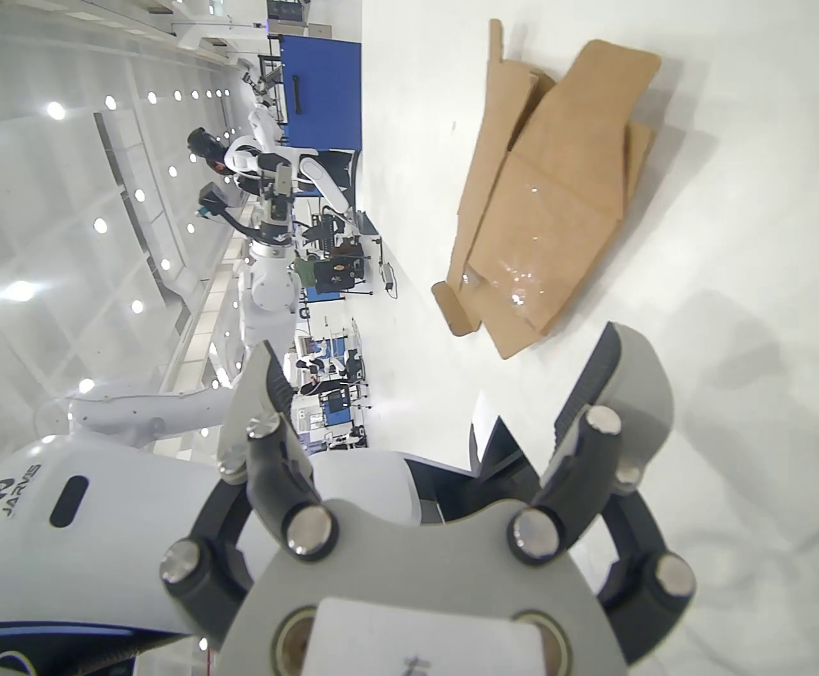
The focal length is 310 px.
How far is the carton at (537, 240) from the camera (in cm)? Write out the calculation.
True span ≈ 16.1 cm
Edges: (513, 355), (577, 55)
Apparent span = √((577 − 513)² + (355 − 55)²) = 307 px
Depth = focal length × true span ÷ apparent span = 310 × 16.1 ÷ 307 = 16.3 cm
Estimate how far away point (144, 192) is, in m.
4.922
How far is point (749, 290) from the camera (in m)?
0.106
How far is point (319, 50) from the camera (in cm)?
115.9
